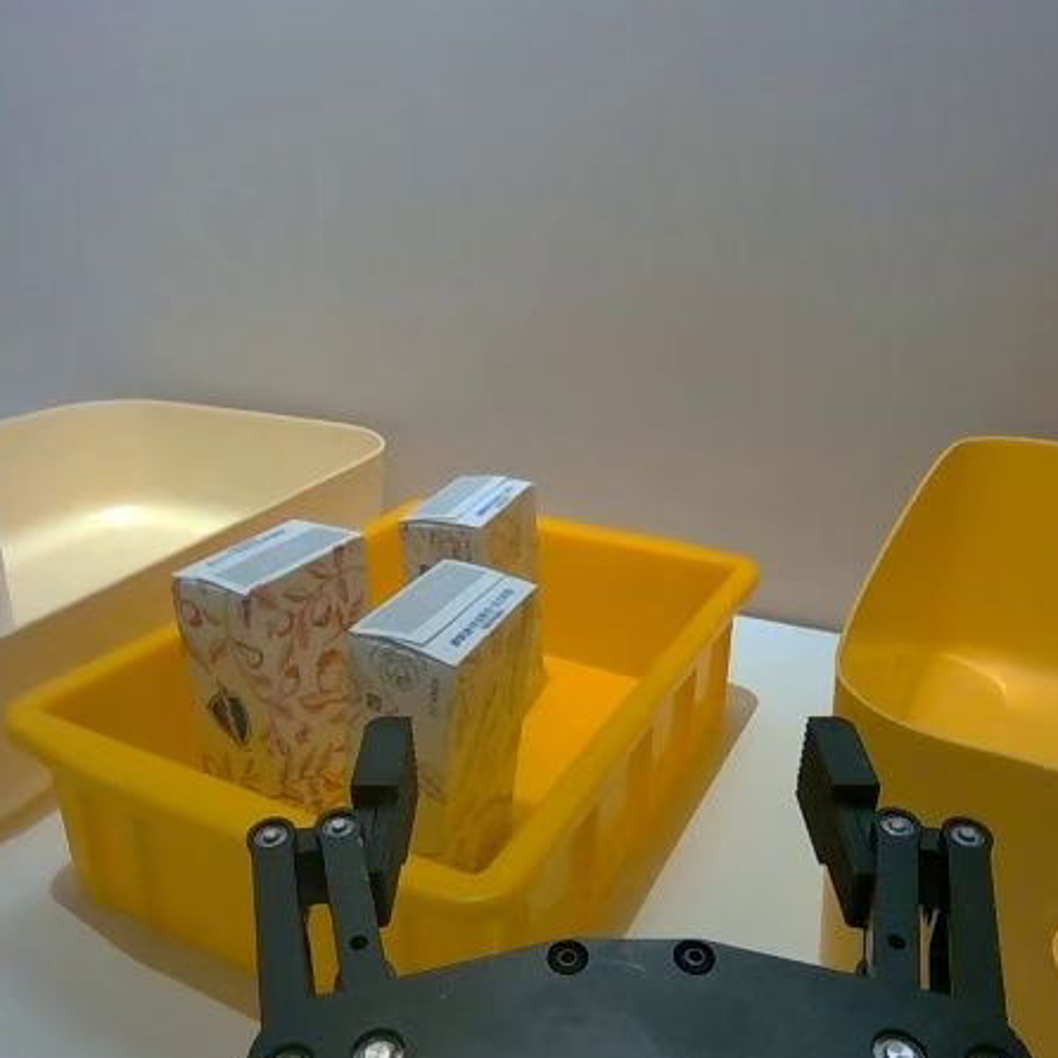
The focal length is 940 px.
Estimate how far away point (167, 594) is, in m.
0.38
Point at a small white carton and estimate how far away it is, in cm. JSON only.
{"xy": [442, 655], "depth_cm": 25.7}
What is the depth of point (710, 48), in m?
0.43
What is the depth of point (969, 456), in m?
0.43
